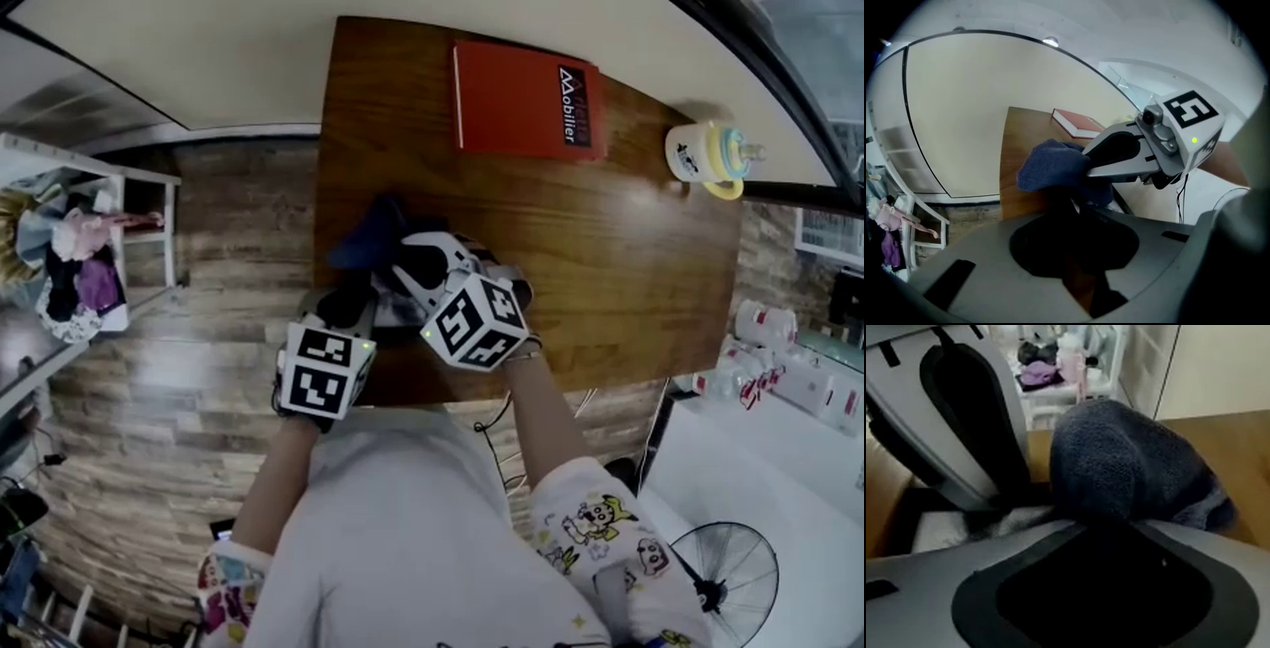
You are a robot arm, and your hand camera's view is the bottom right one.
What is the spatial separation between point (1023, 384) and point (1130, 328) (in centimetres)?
65.7

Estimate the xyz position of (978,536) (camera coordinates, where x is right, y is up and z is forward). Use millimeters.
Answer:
(-50, -29, 136)

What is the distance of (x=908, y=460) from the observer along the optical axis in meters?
0.102

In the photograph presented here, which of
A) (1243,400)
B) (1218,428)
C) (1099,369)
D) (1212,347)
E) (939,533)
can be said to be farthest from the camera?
(1099,369)

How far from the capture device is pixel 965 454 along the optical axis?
110 mm

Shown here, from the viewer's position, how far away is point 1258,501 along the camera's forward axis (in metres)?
0.143

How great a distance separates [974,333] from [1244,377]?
486mm

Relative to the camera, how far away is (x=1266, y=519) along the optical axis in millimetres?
135

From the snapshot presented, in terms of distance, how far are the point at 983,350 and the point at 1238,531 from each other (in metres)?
0.205

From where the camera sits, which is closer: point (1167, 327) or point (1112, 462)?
point (1112, 462)

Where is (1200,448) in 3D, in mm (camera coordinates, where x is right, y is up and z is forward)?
(112, 27, 177)

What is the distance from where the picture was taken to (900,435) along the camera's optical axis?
8.9 centimetres

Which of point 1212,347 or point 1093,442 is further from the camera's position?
point 1212,347

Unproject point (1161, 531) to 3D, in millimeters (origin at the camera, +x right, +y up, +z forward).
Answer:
(39, -21, 97)

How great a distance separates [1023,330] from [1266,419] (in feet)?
8.459

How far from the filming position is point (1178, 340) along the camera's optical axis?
1.813 ft

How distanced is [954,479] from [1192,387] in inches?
25.51

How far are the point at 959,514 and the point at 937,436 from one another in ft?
0.191

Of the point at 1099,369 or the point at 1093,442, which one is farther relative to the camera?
the point at 1099,369

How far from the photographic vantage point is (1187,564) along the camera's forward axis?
0.240ft

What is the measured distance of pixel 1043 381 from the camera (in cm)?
74.6

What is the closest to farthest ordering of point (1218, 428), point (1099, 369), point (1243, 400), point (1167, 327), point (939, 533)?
point (939, 533) < point (1218, 428) < point (1243, 400) < point (1167, 327) < point (1099, 369)

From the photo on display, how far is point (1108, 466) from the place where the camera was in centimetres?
11.1
